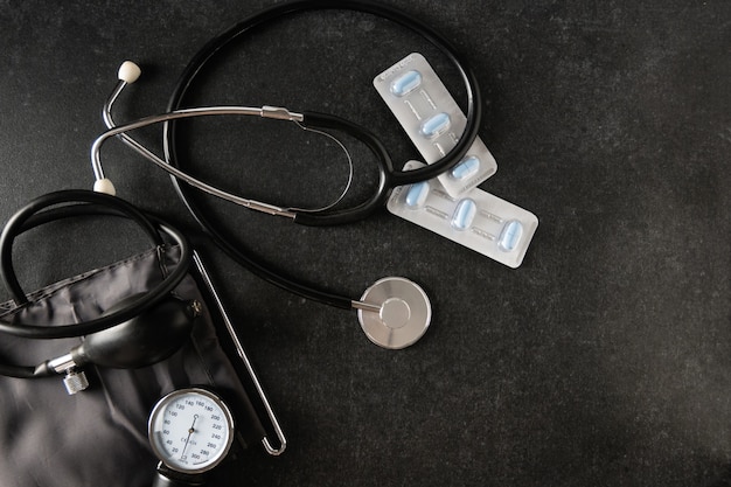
Ignore everything else; how wide is the pressure gauge dial located at [190, 430]?
(A) 35 millimetres
(B) 49 millimetres
(C) 70 millimetres
B
Quick check: width of the blister pack of pills located at [467, 218]?
(A) 125 millimetres
(B) 67 millimetres
(C) 36 millimetres
C
Width of the stethoscope chestpiece located at [395, 313] please.
(A) 11 millimetres
(B) 23 millimetres
(C) 45 millimetres
(D) 6 millimetres
C
Along its longest axis, how long is the blister pack of pills located at [467, 218]?
(A) 234 millimetres
(B) 91 millimetres
(C) 146 millimetres
B
Along the viewing direction, how far away is the stethoscope chestpiece located at [395, 313]?
(A) 983 millimetres
(B) 622 millimetres
B
what is distance of the pressure gauge dial located at [190, 430] to the camera
(A) 575 millimetres
(B) 1076 millimetres
(C) 2016 millimetres
A
